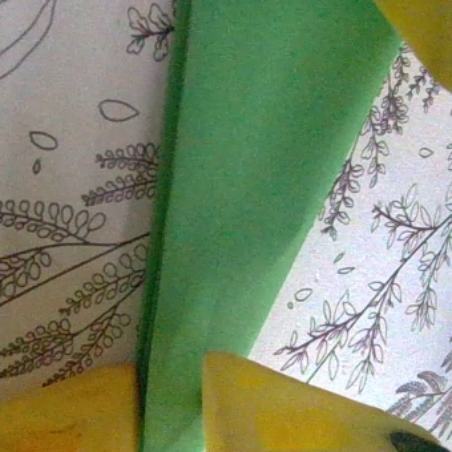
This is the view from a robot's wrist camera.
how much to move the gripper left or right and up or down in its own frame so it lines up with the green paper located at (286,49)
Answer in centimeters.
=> Move 2.1 cm right and 5.4 cm up.
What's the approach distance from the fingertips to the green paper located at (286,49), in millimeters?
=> Close to 23 mm.
